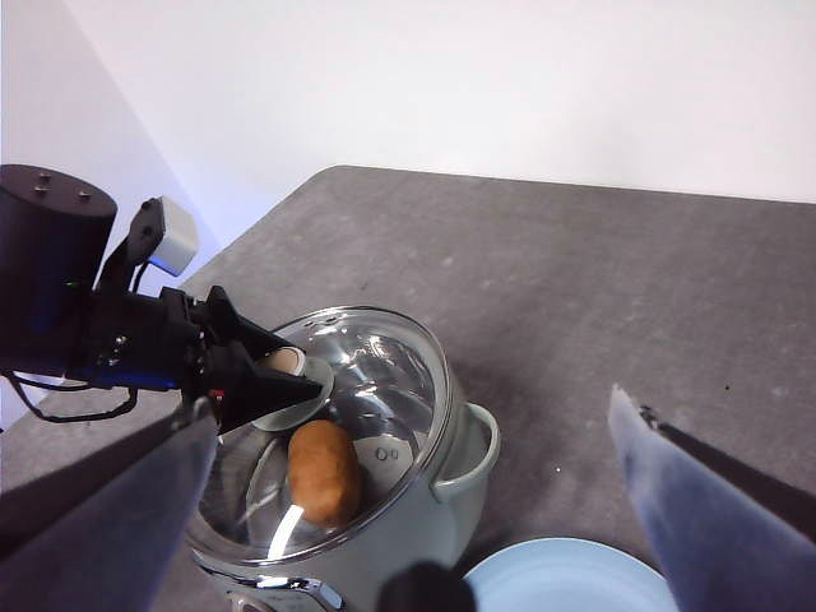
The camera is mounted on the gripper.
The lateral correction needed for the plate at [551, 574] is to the right.
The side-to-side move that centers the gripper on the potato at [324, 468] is 7.3 centimetres to the left.
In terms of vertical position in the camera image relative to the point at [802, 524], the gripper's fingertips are further up.
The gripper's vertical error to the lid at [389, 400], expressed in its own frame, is 20.8 centimetres down.
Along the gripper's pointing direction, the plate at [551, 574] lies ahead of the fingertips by 21.5 centimetres.
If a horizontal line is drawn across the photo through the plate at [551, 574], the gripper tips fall above it.
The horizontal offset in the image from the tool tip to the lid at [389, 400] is 2.6 centimetres to the left.
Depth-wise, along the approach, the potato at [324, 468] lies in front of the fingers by 25.8 centimetres.
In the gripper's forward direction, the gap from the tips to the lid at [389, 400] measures 35.5 centimetres.
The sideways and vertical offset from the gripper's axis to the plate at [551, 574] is 10.1 centimetres to the right and 27.4 centimetres down.
